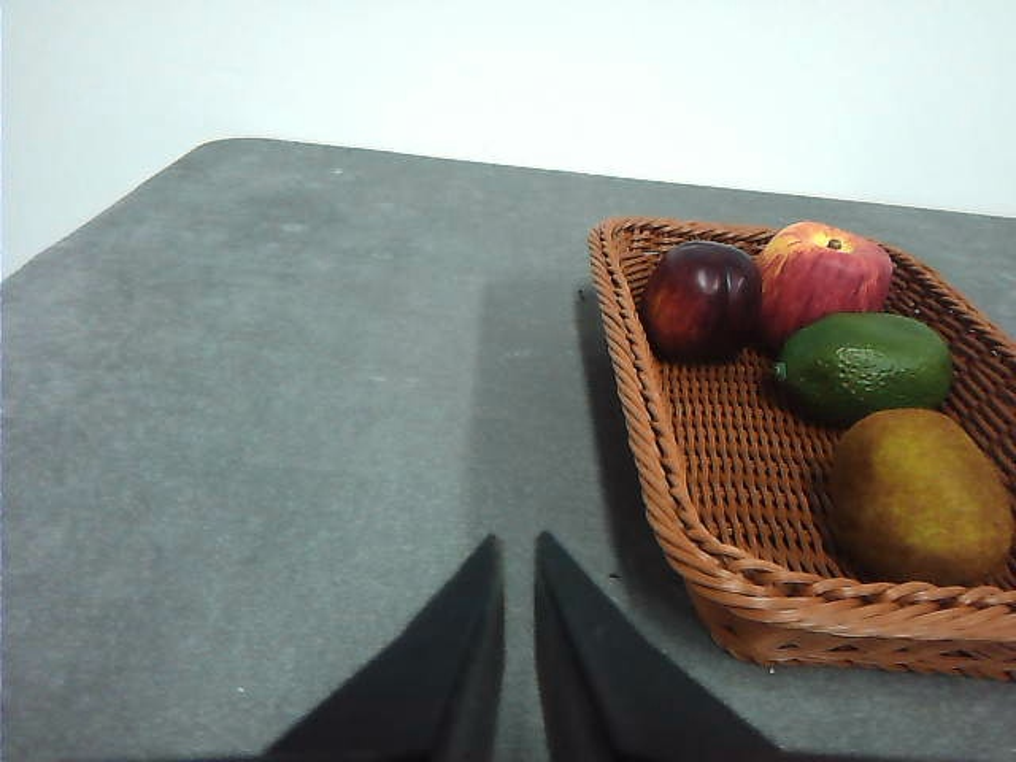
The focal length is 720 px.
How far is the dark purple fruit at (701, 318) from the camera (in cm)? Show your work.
Actual span: about 6.4 cm
Edge pixels: (701, 242), (701, 361)
Span in pixels = 361 - 242 = 119 px
Depth = focal length * actual span / span in pixels = 720 * 6.4 / 119 = 38.7 cm
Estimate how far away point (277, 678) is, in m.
0.226
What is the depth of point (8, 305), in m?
0.396
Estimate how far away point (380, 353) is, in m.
0.392
